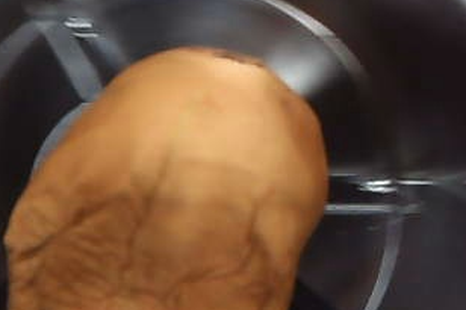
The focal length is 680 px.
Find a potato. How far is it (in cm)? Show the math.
Pixel: (161, 291)
Endpoints: (8, 271), (294, 280)
Size in pixels = √((294 − 8)² + (280 − 271)²) = 286 px
Real size ≈ 4.3 cm
Depth = focal length × real size ÷ size in pixels = 680 × 4.3 ÷ 286 = 10.2 cm
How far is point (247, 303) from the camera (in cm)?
9.4
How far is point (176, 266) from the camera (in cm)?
9.5
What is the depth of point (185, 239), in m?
0.10
